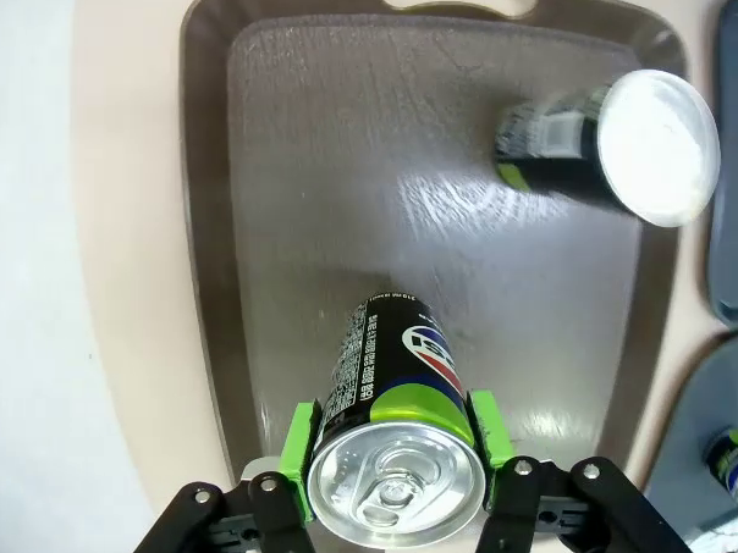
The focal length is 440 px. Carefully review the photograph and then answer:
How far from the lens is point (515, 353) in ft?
0.88

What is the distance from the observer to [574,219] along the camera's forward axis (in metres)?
0.24

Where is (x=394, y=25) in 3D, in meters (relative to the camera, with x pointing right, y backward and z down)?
(0.013, -0.211, -0.135)

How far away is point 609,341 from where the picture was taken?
269 mm

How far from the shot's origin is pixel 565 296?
0.26 meters

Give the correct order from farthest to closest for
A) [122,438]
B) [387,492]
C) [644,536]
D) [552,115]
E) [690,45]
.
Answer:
[122,438]
[690,45]
[552,115]
[387,492]
[644,536]

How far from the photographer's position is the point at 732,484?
262mm

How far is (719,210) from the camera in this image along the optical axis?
246 mm

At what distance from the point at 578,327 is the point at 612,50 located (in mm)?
178

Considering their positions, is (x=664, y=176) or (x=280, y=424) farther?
(x=280, y=424)

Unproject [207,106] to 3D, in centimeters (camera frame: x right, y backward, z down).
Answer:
(-8.5, -21.0, -8.9)

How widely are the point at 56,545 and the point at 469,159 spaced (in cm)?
56.1

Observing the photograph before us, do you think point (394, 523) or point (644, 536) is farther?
point (394, 523)

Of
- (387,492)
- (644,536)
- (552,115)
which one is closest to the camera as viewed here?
(644,536)

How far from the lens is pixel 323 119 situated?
0.23 metres

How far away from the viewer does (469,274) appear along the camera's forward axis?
0.25 metres

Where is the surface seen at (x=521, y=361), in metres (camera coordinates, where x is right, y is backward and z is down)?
(0.098, -0.270, 0.055)

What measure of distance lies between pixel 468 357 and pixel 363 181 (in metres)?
0.12

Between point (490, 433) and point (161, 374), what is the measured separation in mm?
231

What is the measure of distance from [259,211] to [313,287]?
0.173 ft

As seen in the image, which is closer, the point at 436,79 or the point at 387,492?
the point at 387,492

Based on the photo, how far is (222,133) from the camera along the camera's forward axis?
0.732 ft

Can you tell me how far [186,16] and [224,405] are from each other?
0.722 feet
